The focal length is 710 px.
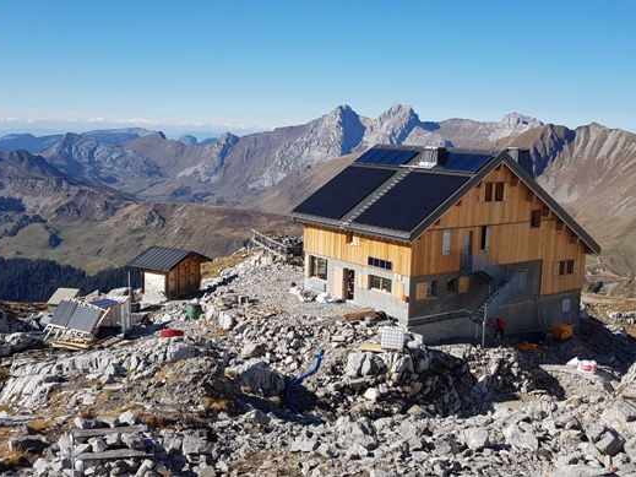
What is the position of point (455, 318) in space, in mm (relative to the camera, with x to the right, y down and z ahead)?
(7461, 4328, 38423)

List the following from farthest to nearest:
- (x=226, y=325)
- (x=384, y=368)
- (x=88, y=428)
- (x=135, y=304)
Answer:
(x=135, y=304) > (x=226, y=325) > (x=384, y=368) > (x=88, y=428)

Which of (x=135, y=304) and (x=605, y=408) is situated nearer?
(x=605, y=408)

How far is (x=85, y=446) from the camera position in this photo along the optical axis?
17.8 m

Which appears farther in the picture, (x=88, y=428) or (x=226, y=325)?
(x=226, y=325)

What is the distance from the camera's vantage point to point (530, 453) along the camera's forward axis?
18185 mm

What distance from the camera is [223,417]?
72.5ft

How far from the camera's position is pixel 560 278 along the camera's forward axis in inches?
1726

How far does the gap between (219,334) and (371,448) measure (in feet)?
60.8

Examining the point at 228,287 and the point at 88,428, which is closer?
the point at 88,428

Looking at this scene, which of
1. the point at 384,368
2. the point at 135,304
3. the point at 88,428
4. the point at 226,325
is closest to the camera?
the point at 88,428

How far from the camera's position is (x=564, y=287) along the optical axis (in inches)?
1738

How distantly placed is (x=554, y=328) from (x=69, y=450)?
32171mm

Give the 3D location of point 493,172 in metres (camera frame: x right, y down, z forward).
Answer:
(9.68, -3.65, 39.03)

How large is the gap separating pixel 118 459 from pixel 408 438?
7.82 m

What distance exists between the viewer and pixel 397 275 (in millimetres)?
37131

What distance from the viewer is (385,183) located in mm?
42132

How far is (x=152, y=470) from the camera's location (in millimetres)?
17228

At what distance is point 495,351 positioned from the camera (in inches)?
1378

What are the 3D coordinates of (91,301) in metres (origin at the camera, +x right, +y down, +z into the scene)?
(-12.77, 3.52, 39.99)

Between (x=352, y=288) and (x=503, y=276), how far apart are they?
28.1 feet

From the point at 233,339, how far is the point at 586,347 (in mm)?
21955

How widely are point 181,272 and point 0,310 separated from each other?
35.4 feet
